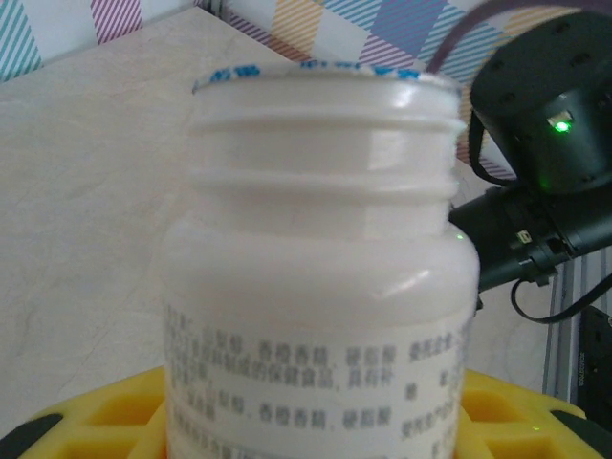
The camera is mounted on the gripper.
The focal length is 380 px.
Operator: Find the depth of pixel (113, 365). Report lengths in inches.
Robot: Roughly 11.9 in.
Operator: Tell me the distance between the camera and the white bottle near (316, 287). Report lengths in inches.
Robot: Roughly 1.8 in.
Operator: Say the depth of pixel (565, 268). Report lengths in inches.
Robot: Roughly 20.5 in.
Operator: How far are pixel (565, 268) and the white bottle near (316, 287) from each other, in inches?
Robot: Roughly 23.7 in.
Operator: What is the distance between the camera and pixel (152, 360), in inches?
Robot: Roughly 12.4 in.
